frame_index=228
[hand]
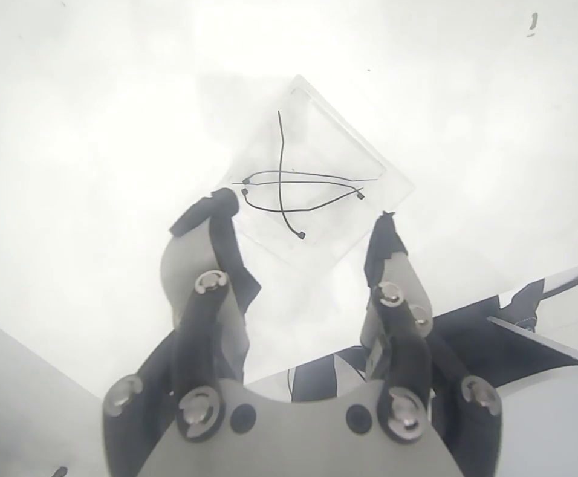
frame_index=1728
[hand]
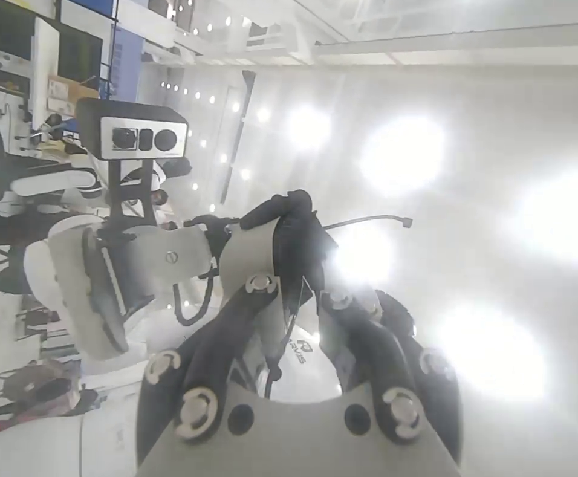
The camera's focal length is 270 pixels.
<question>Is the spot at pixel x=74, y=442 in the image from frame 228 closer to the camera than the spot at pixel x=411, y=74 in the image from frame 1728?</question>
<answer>Yes.</answer>
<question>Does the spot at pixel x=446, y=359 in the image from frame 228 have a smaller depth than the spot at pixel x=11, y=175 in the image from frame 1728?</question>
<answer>Yes.</answer>
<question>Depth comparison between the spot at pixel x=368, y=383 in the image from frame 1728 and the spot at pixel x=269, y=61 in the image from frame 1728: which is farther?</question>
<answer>The spot at pixel x=269, y=61 in the image from frame 1728.</answer>
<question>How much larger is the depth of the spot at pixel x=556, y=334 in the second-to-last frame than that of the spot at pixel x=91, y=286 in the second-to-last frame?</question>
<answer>Roughly 96.0 cm.</answer>
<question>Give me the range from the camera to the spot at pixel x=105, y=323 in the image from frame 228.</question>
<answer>Roughly 26.8 cm.</answer>
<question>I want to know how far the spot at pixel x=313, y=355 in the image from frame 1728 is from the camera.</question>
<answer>Roughly 52.3 cm.</answer>
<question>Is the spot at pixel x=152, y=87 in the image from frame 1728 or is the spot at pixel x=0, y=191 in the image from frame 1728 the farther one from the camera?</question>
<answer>The spot at pixel x=152, y=87 in the image from frame 1728.</answer>
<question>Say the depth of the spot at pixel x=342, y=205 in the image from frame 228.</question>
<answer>Roughly 20.4 cm.</answer>
